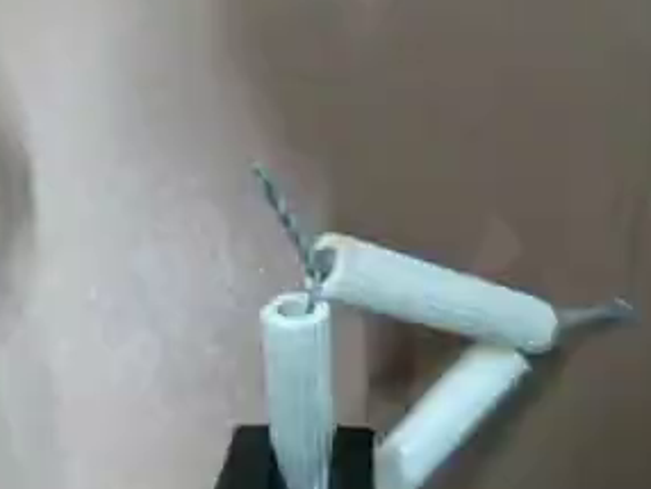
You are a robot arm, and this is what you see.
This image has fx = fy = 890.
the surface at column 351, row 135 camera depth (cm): 18.8
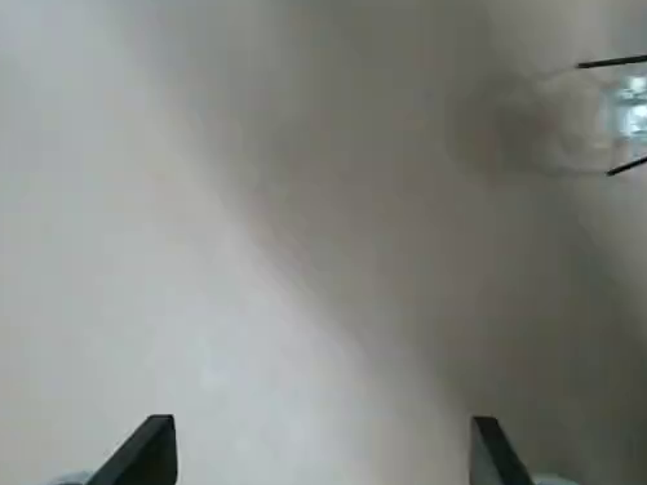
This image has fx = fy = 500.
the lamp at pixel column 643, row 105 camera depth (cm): 50.6
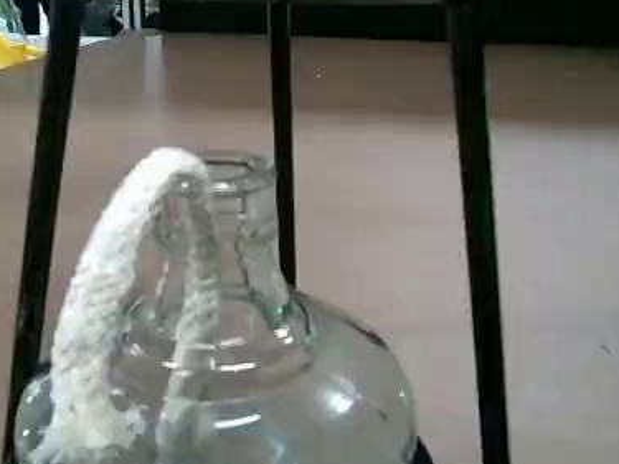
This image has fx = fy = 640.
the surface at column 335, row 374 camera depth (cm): 12.9
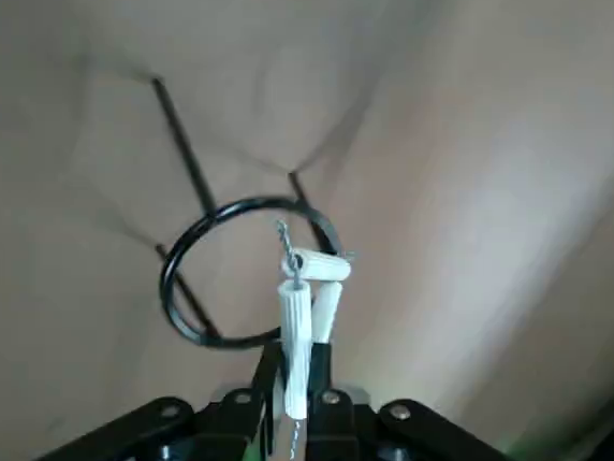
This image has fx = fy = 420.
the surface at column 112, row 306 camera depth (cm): 31.1
